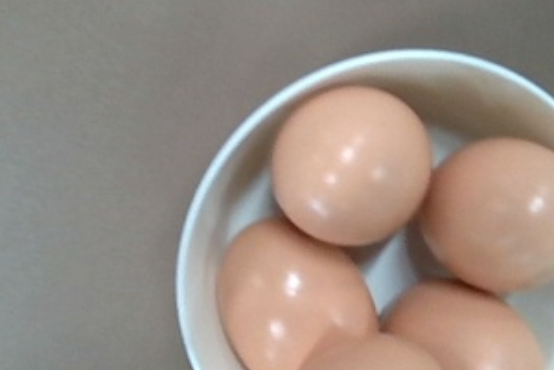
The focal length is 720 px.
In terms of width, is the orange-brown egg at (293, 289) smaller than 90 mm? Write 1 for yes and 0 for no. Answer: 1
Horizontal direction for moving the orange-brown egg at (293, 289) to the bowl at (464, 96)? (left/right) Answer: right
To head to the orange-brown egg at (293, 289), should the bowl at (464, 96) move down or up in the image? Answer: down
